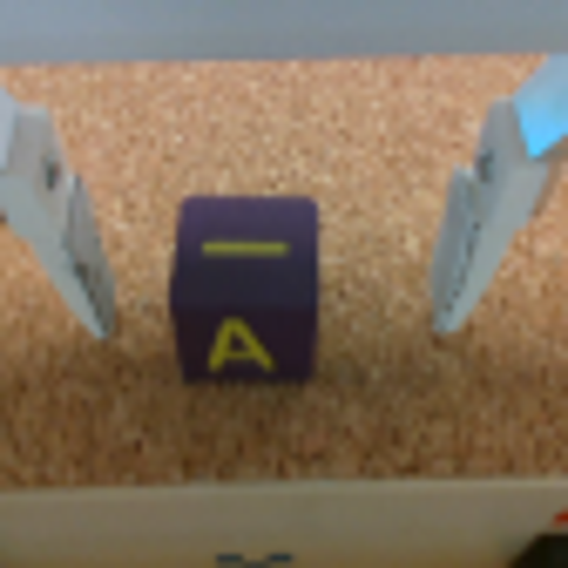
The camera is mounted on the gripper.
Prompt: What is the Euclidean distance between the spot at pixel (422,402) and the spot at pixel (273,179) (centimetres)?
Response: about 9.1 cm

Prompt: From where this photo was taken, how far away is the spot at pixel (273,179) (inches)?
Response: about 9.2 in

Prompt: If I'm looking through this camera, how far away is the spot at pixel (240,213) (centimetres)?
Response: about 17.5 cm

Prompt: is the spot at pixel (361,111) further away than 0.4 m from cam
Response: no

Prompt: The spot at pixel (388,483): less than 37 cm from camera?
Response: yes

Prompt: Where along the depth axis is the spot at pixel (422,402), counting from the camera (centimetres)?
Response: about 18.6 cm

